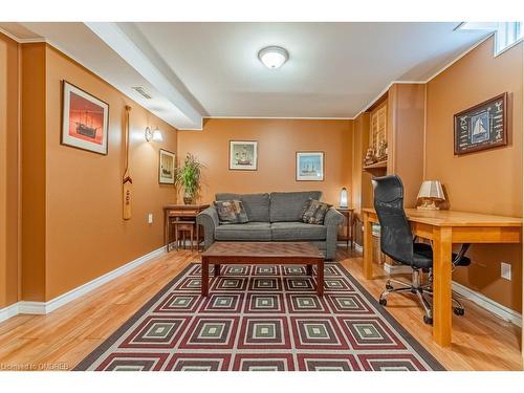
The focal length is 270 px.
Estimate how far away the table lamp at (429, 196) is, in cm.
279.5
